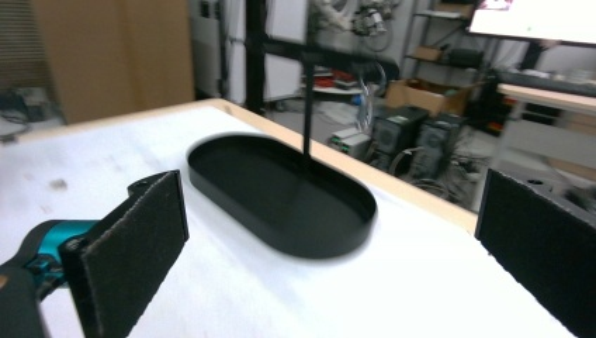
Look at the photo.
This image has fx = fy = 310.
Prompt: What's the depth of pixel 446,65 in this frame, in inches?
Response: approx. 111.9in

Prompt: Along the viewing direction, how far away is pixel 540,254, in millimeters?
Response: approx. 72mm

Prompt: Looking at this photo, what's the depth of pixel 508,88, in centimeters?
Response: approx. 127.0cm

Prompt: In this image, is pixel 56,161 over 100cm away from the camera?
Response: no

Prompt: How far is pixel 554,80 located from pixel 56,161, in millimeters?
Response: approx. 1685mm

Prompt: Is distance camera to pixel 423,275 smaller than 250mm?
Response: no

